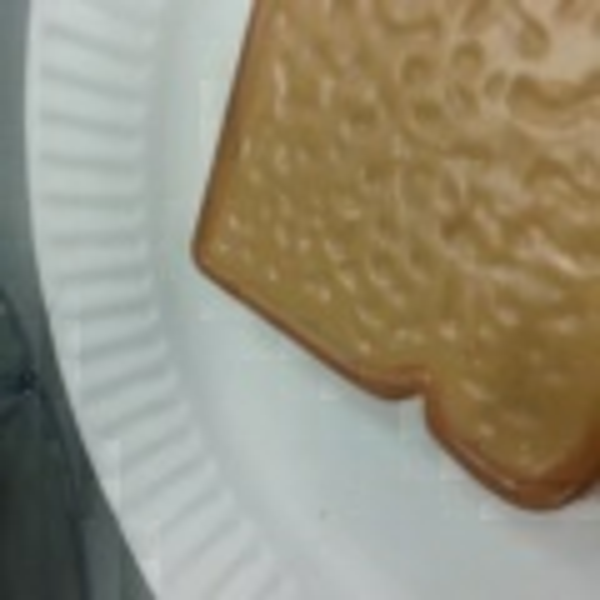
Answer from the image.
Query: For this image, determine the depth of the spot at column 467, row 102. Tell me briefly.
Result: I'd estimate 10.4 centimetres.
Query: Judging by depth only, is the spot at column 132, row 502 nearer to the viewer than the spot at column 7, row 452?
Result: Yep.
Query: Depth ordering question: the spot at column 212, row 502 in front of the spot at column 292, row 137 relative to the camera?
Result: Nope.
Query: Give me the range from the camera to the spot at column 422, row 582. Tell me briefly.
Result: The camera is 14.0 centimetres from the spot at column 422, row 582.
Query: From this vantage point, how far off is the spot at column 132, row 102? Tell me briefly.
Result: The camera is 16.0 centimetres from the spot at column 132, row 102.
Query: How far is the spot at column 467, row 102 away from the spot at column 212, row 502? Tell me briefly.
Result: They're about 10.1 centimetres apart.
